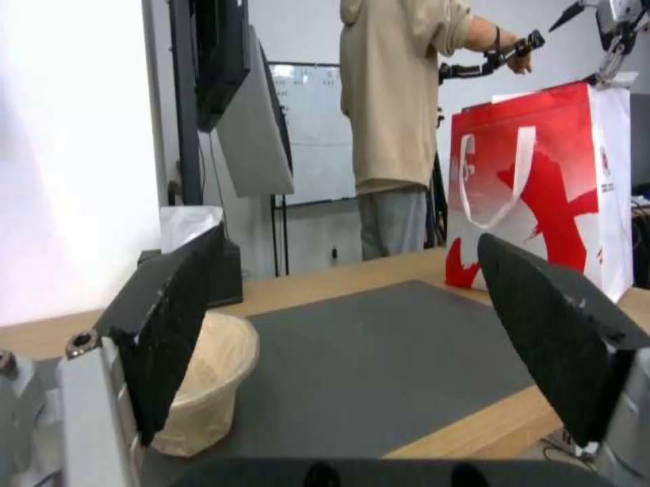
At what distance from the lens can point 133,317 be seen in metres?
0.080

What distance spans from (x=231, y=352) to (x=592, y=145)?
1.924ft

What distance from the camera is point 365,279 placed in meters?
0.829

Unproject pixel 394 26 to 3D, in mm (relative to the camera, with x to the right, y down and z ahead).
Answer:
(261, -626, 1264)

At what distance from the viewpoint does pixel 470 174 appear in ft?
2.024

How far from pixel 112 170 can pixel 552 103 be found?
879 millimetres

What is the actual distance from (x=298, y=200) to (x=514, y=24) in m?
3.159

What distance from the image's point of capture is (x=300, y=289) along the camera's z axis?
0.780 m

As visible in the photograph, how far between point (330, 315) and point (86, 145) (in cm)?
61.0

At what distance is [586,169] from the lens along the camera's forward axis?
0.520 meters

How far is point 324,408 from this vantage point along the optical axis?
0.378 metres

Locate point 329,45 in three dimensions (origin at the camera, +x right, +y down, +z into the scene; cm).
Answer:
(2.8, -141.1, 312.5)

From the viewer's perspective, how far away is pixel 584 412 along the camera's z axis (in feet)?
0.261

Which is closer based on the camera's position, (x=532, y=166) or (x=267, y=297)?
(x=532, y=166)

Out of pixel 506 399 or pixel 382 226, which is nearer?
pixel 506 399

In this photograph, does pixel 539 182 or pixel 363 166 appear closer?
pixel 539 182

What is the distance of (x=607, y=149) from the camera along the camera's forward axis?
21.82 inches
